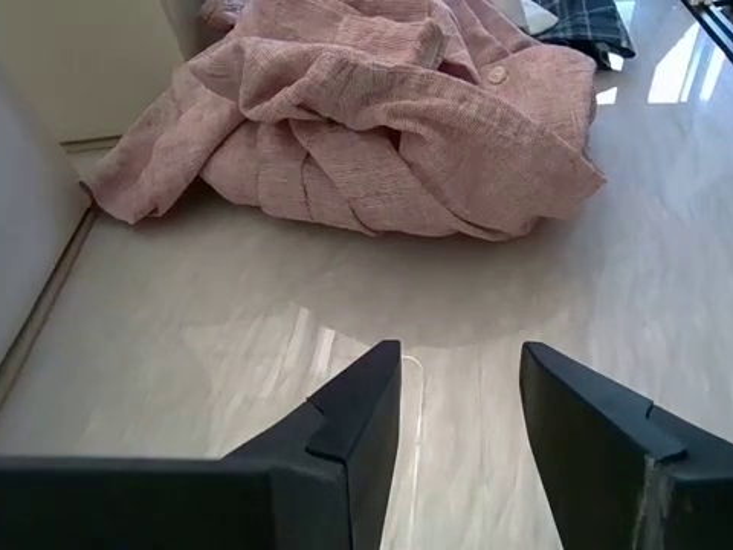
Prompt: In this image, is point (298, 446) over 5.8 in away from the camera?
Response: Nope

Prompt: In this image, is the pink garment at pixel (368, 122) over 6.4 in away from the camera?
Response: Yep

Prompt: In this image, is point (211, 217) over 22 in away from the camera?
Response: Nope

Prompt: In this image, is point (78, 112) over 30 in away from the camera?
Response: Nope

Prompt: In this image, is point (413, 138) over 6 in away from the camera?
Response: Yep

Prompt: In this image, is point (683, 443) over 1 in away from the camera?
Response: Yep

